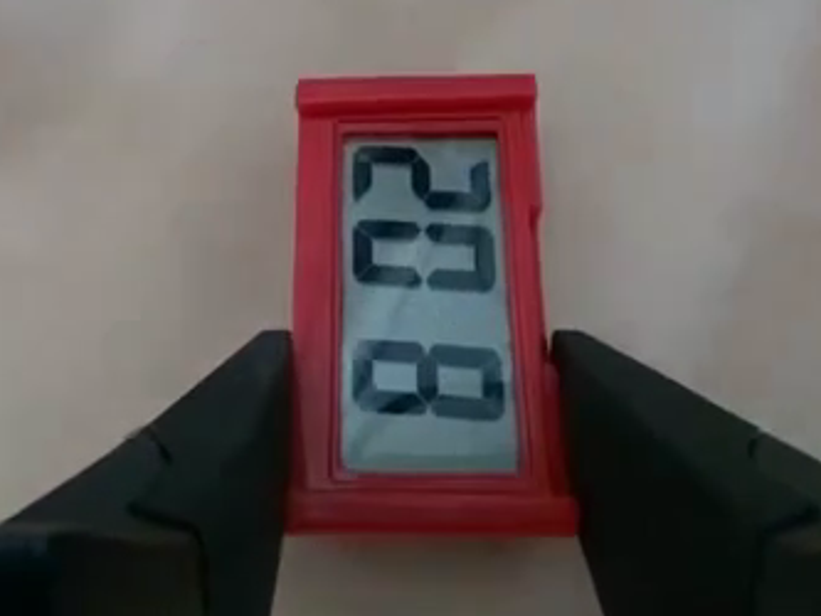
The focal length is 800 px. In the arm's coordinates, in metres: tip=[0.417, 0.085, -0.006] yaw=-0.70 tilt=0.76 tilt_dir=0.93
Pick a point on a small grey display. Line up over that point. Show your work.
Small grey display: pixel (427, 410)
Spot straight below the gripper: (417, 359)
Offset right in the image ≈ 0.001 m
Offset up in the image ≈ -0.010 m
Image right, in the arm's axes = (cos(yaw), sin(yaw)) = (cos(-0.70), sin(-0.70)) = (0.765, -0.644)
Image up, in the arm's axes = (-sin(yaw), cos(yaw)) = (0.644, 0.765)
Move = offset right × image right + offset up × image up = 0.001 × (0.765, -0.644) + (-0.010) × (0.644, 0.765) = (-0.006, -0.008) m
Target = tip + move = (0.417, 0.085) + (-0.006, -0.008) = (0.411, 0.077) m
Distance to move = √((-0.006)² + (-0.008)²) = 0.010 m
Lined up before the move (within 0.02 m)? 0.010 < 0.02, so yes
